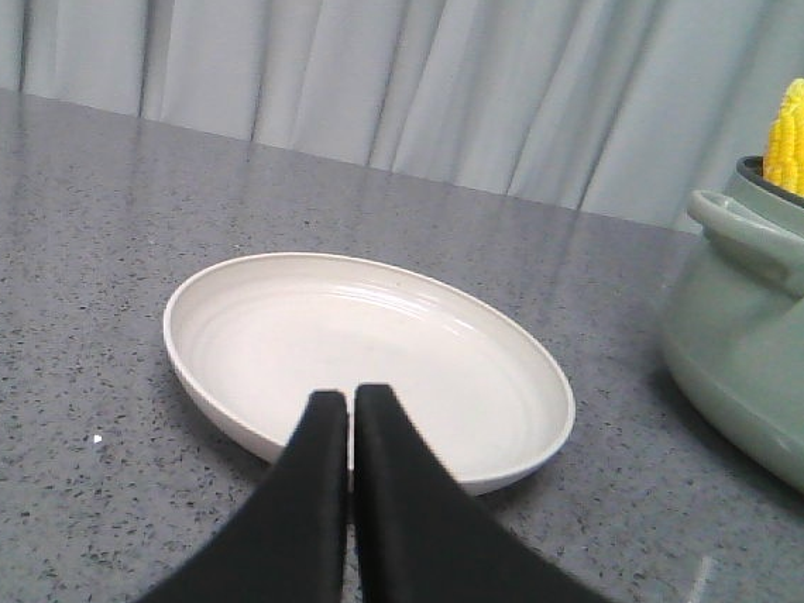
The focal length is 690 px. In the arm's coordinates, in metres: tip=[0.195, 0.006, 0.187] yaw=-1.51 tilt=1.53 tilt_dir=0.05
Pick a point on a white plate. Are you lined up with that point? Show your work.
White plate: at (363, 359)
Going straight down, the gripper lands: below the image
Error right in the image ≈ 0.038 m
Error up in the image ≈ 0.210 m
Image right, in the arm's axes = (cos(yaw), sin(yaw)) = (cos(-1.51), sin(-1.51)) = (0.061, -0.998)
Image up, in the arm's axes = (-sin(yaw), cos(yaw)) = (0.998, 0.061)
Move = error right · image right + error up · image up = 0.038 · (0.061, -0.998) + 0.210 · (0.998, 0.061) = (0.212, -0.025) m
New position = tip + move = (0.195, 0.006) + (0.212, -0.025) = (0.407, -0.019) m
Length of the move = √(0.212² + (-0.025)²) = 0.213 m
Lined up (within 0.02 m)? 0.213 ≥ 0.02, so no
